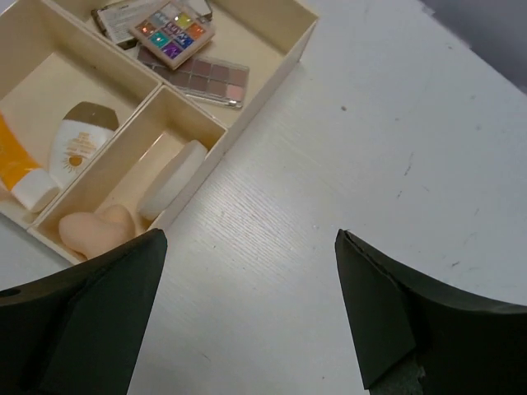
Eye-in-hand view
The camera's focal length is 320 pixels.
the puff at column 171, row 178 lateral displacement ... Left by 0.068 m
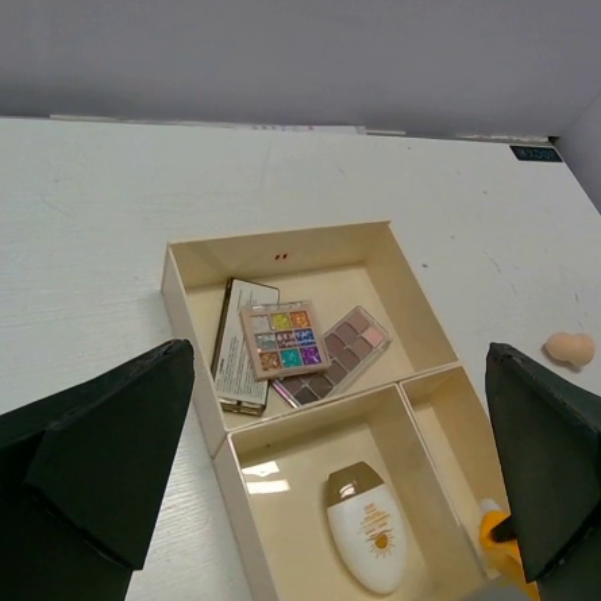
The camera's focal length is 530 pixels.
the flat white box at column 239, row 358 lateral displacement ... Left by 0.098 m
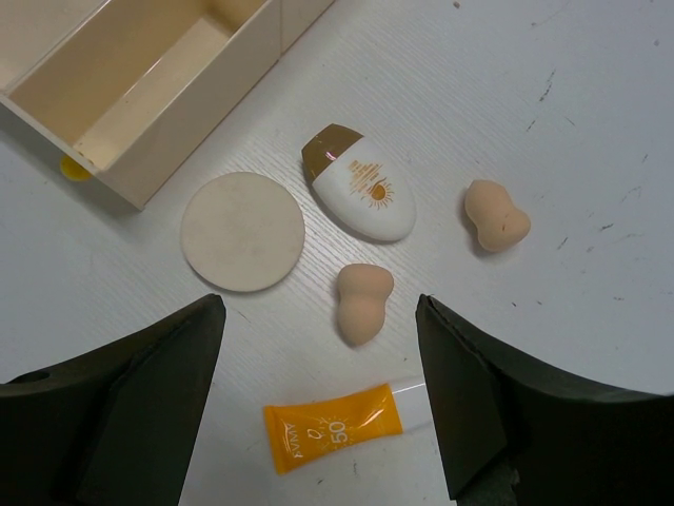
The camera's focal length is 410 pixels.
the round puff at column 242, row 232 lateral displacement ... Left by 0.063 m
